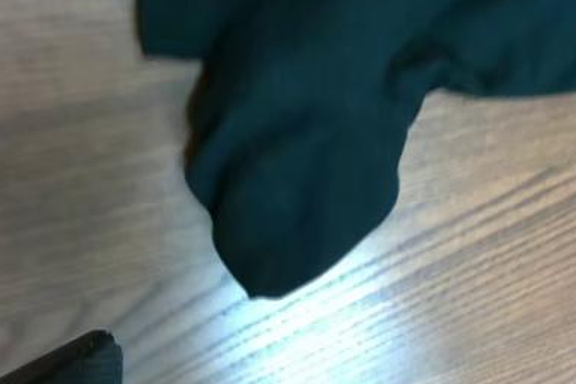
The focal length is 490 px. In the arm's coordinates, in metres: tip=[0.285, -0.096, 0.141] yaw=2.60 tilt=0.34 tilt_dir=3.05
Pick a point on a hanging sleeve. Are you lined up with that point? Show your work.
Hanging sleeve: pixel (301, 185)
Where the gripper would land: (257, 166)
Error right in the image ≈ 0.021 m
Error up in the image ≈ -0.012 m
Image right, in the arm's axes = (cos(yaw), sin(yaw)) = (cos(2.60), sin(2.60)) = (-0.857, 0.516)
Image up, in the arm's axes = (-sin(yaw), cos(yaw)) = (-0.516, -0.857)
Move = error right · image right + error up · image up = 0.021 · (-0.857, 0.516) + (-0.012) · (-0.516, -0.857) = (-0.012, 0.021) m
Target = tip + move = (0.285, -0.096) + (-0.012, 0.021) = (0.273, -0.075) m
Length of the move = √((-0.012)² + 0.021²) = 0.024 m
Lined up (within 0.02 m)? 0.024 ≥ 0.02, so no
